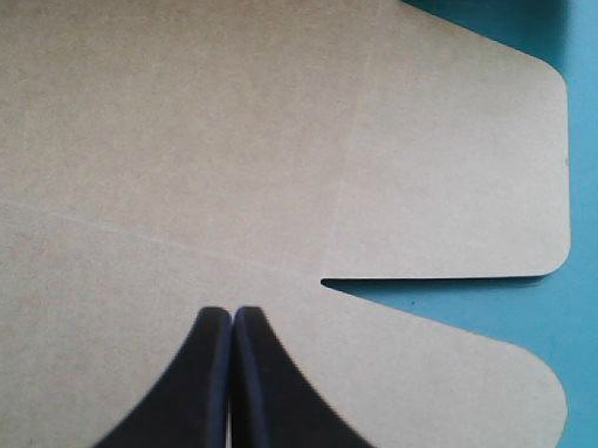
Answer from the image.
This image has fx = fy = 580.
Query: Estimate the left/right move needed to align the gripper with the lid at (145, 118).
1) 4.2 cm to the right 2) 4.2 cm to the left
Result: 2
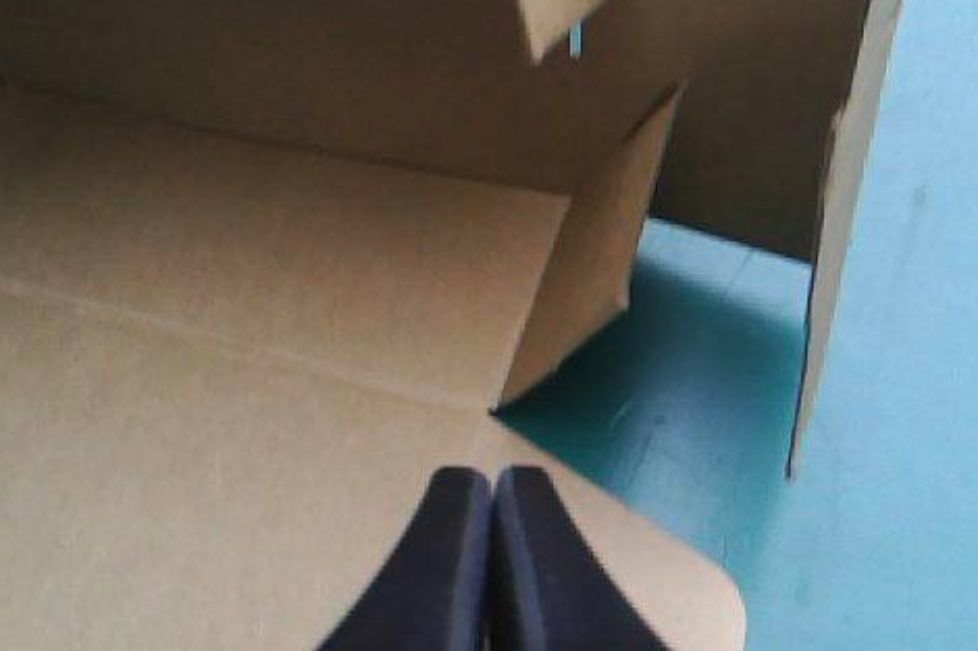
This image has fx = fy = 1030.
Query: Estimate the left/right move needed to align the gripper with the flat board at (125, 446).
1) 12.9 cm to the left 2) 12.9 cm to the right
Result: 1
